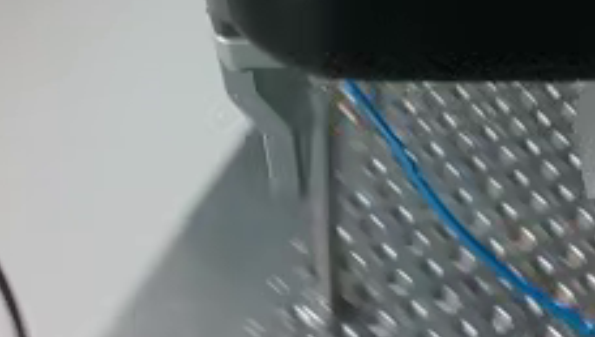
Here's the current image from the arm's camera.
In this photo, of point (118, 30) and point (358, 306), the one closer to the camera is point (358, 306).
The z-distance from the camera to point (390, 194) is thirteen inches.
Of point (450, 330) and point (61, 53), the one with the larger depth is point (61, 53).
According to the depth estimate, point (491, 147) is fourteen inches from the camera.
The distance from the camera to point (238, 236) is thirteen inches.
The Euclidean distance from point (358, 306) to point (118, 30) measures eleven inches.
